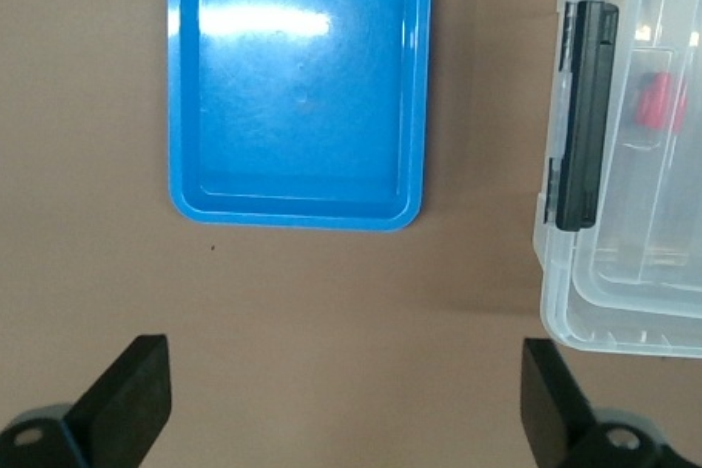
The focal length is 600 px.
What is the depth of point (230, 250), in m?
0.66
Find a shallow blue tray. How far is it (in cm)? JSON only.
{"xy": [184, 64], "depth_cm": 61.7}
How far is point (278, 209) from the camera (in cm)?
64.0
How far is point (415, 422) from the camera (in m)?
0.69
